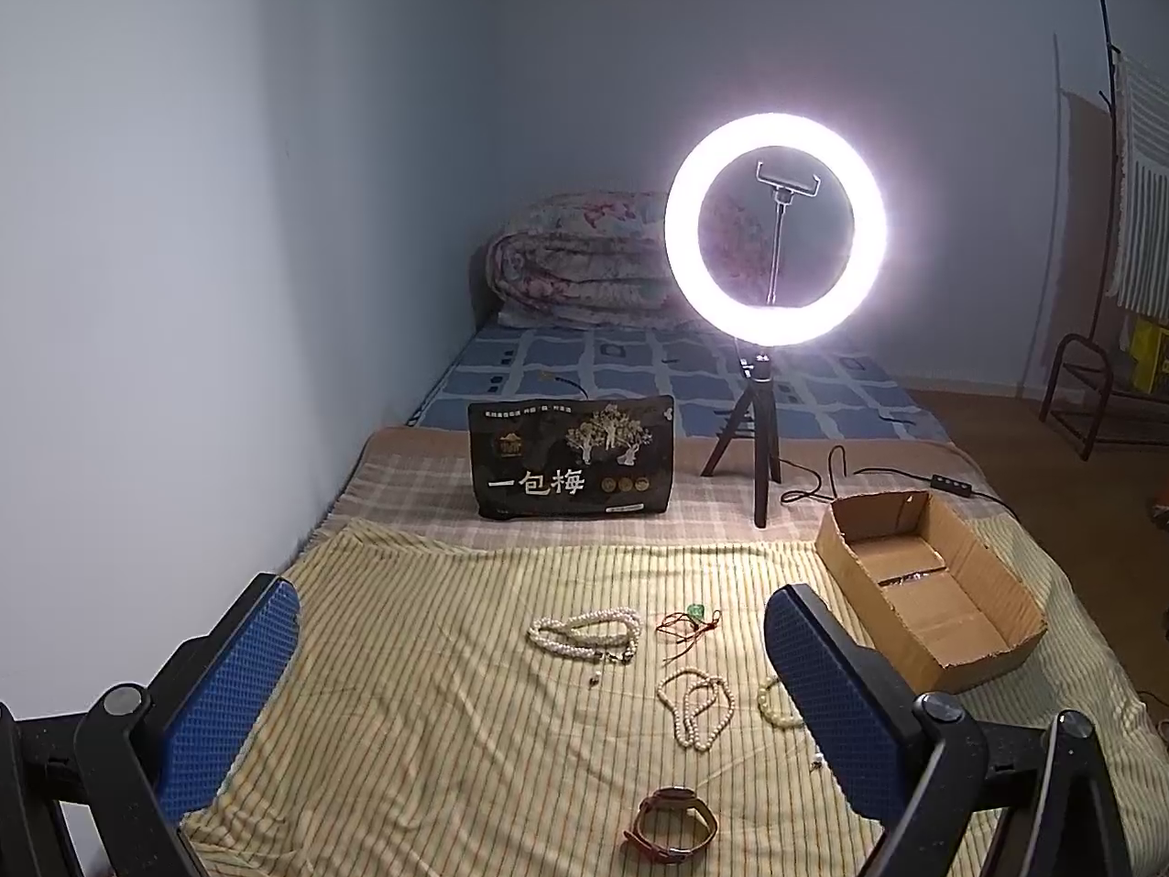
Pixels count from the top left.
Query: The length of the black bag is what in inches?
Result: 9.3
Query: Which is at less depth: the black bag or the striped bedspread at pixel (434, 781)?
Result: striped bedspread
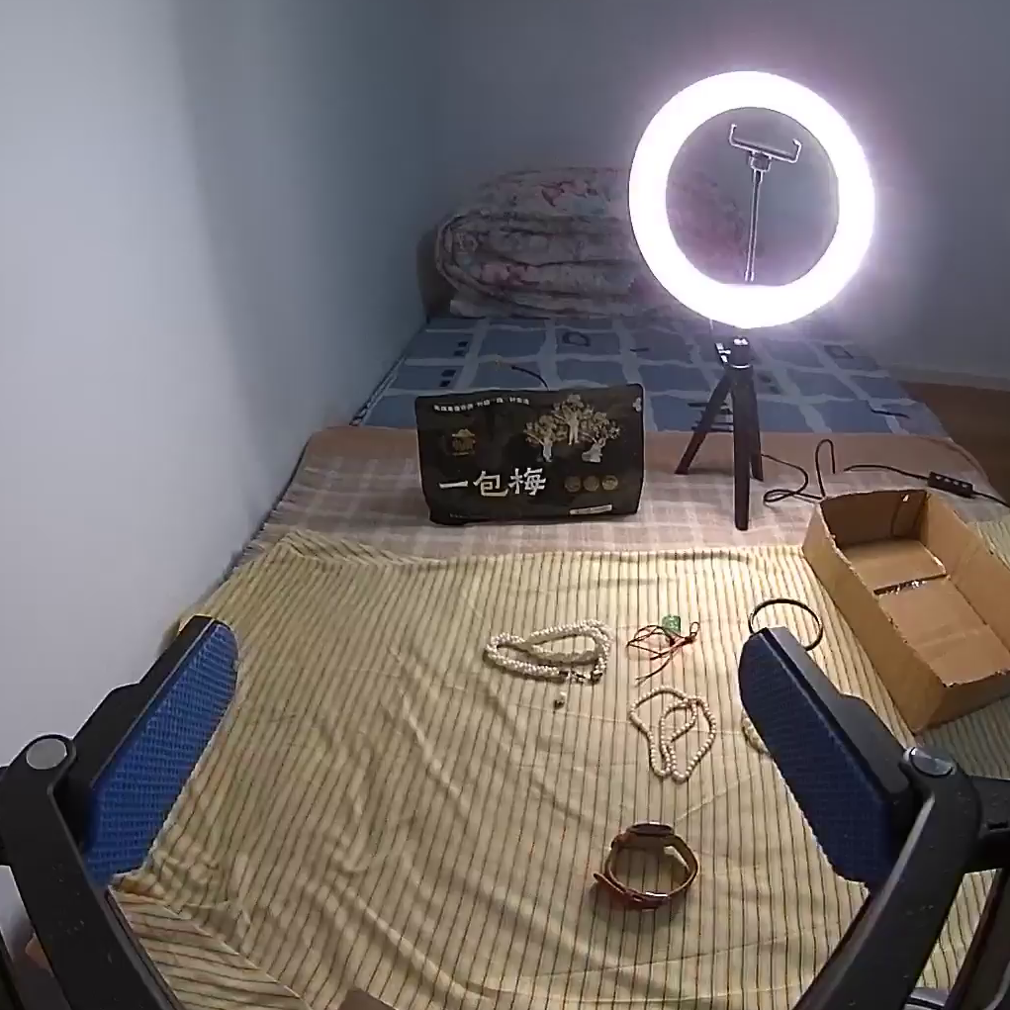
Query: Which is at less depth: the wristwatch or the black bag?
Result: wristwatch
